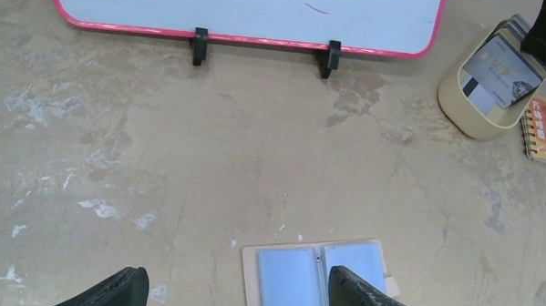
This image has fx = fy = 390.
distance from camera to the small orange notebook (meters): 0.550
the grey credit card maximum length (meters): 0.086
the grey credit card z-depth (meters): 0.522
